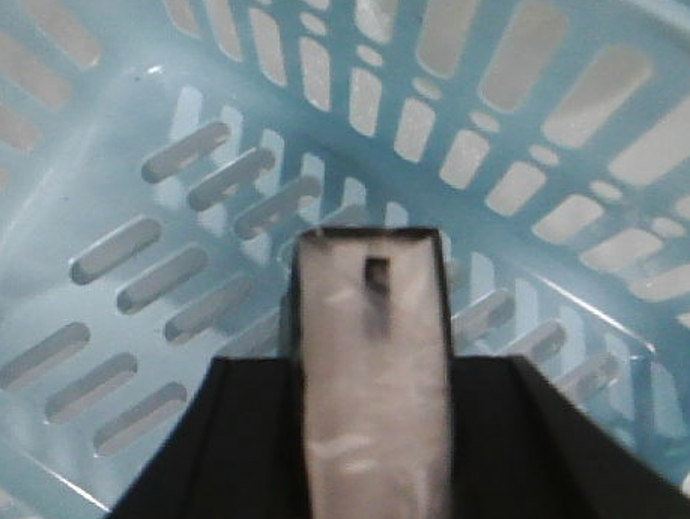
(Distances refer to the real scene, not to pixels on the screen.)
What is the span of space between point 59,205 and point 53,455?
0.09 metres

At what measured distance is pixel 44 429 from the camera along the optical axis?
0.919ft

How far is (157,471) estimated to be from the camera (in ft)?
0.29

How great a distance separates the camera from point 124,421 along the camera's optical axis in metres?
0.28

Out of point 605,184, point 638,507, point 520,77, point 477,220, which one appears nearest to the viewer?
point 638,507

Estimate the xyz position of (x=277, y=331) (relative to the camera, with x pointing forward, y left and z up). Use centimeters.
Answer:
(28.4, 2.6, -2.7)

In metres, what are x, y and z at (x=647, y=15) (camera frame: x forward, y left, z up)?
(0.132, -0.055, 0.044)

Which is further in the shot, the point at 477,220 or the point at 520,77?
the point at 477,220

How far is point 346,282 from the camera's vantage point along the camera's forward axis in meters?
0.10

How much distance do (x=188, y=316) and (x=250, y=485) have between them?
0.669 feet

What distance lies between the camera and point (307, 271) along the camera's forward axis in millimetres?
102

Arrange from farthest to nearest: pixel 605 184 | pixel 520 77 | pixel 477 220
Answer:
1. pixel 477 220
2. pixel 605 184
3. pixel 520 77

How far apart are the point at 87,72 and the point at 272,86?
69 mm

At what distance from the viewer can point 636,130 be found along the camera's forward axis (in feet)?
0.55

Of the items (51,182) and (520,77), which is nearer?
(520,77)

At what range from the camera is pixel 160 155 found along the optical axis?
0.967ft

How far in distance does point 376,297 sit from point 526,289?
0.20 meters

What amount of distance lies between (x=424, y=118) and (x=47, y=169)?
0.496 ft

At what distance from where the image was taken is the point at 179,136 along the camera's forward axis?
0.30 metres

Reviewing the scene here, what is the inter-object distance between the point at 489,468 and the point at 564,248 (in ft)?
0.61

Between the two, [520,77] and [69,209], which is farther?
[69,209]

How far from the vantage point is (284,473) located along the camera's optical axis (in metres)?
0.10

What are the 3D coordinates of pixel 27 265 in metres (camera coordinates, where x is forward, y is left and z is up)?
(0.287, 0.121, -0.002)
